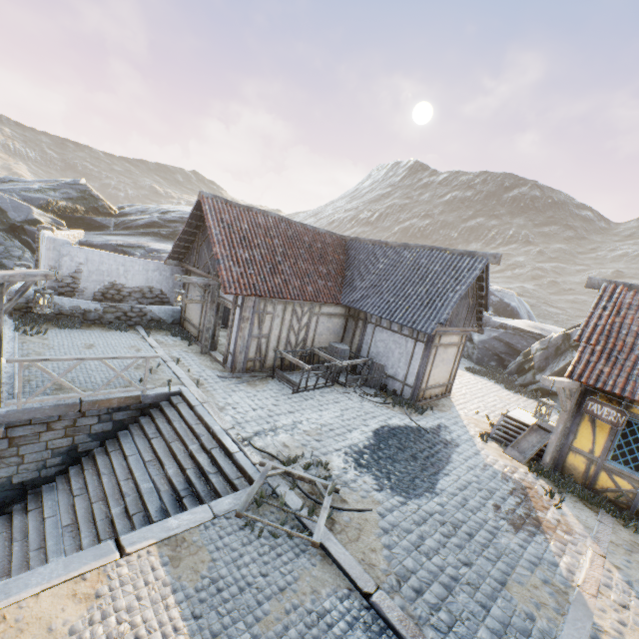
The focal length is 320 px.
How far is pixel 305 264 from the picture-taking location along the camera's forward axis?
13383 mm

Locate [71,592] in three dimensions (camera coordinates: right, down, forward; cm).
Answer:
(-309, 340, 397)

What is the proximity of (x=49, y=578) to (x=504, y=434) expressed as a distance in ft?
38.5

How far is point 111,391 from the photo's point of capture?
821 cm

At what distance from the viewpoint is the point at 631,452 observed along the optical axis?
8.04m

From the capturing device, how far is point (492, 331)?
21.9 m

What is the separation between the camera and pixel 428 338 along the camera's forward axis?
11.7m

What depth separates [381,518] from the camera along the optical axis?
20.4 ft

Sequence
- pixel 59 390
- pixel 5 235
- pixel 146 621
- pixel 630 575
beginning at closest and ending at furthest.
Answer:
1. pixel 146 621
2. pixel 630 575
3. pixel 59 390
4. pixel 5 235

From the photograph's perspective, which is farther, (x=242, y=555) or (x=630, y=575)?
(x=630, y=575)

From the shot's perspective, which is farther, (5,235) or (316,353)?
(5,235)

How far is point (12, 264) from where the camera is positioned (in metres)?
16.8

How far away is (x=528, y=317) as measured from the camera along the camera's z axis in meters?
32.6

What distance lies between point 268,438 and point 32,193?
1029 inches

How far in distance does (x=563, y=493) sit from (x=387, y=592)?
6558mm

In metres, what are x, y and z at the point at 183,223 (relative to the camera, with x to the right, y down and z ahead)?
(-11.74, -8.30, 27.52)

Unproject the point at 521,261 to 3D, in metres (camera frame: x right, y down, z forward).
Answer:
(44.69, -12.91, 70.62)

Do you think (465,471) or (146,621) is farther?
(465,471)

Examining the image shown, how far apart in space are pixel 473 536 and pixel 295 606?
3888mm

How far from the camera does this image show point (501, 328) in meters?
22.5

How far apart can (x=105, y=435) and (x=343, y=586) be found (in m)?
7.18

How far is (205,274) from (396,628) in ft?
38.0

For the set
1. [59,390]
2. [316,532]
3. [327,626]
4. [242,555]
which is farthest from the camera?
[59,390]
